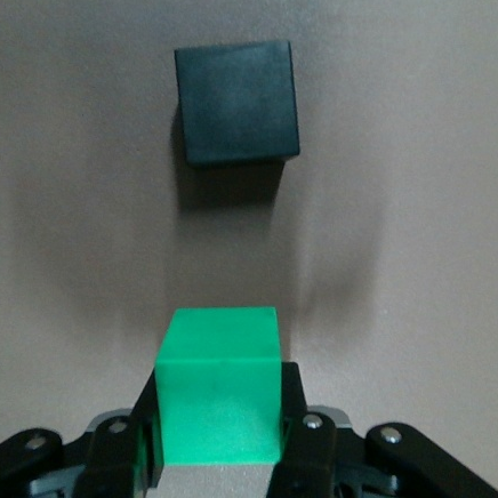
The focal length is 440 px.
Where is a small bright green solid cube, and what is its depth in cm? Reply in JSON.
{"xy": [218, 361], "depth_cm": 11.9}
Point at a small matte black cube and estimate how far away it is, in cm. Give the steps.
Location: (235, 87)
Opposite edges: (232, 46), (242, 162)
Span in the image = sqrt((242 - 232)**2 + (162 - 46)**2) = 116 px
Real span ~ 3.4 cm
Depth = focal length * real span / span in the image = 440 * 3.4 / 116 = 12.9 cm
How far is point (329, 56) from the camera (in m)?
0.17
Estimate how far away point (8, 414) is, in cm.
17.1
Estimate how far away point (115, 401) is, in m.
0.17
